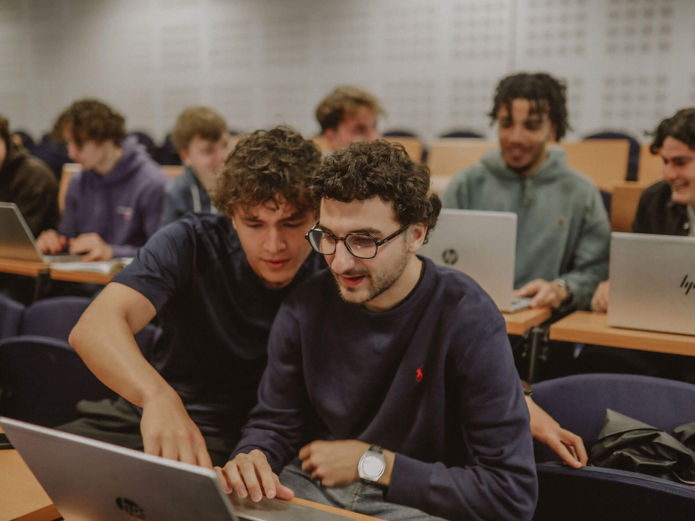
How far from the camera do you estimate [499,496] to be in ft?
3.34

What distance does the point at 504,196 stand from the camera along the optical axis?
264 cm

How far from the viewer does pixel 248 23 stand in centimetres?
674

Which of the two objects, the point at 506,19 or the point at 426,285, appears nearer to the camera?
the point at 426,285

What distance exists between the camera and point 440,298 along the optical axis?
46.4 inches

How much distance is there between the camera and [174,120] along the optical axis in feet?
23.7

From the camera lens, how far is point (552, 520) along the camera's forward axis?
1177 mm

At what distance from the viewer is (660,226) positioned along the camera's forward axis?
7.62 ft

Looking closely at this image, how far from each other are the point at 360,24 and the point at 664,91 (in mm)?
3035

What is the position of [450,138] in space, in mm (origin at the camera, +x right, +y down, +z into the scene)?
(976, -1154, 5619)

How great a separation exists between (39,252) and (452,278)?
7.01 ft

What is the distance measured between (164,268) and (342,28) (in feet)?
18.4

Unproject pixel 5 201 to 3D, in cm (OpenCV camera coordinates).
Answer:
(-194, -33, 333)

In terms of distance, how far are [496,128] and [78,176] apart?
13.8 feet

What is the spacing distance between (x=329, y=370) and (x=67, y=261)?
199 centimetres

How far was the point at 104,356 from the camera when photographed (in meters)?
1.15

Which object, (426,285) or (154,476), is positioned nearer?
(154,476)

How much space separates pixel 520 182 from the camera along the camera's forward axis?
8.66ft

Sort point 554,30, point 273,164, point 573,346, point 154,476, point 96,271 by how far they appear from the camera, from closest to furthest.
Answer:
point 154,476 < point 273,164 < point 573,346 < point 96,271 < point 554,30

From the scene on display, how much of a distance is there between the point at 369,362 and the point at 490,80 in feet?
17.3

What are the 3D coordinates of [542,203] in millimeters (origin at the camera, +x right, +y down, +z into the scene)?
(843, -248, 2570)

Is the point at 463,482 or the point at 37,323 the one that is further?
the point at 37,323

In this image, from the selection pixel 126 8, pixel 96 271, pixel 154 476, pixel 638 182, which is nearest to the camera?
pixel 154 476
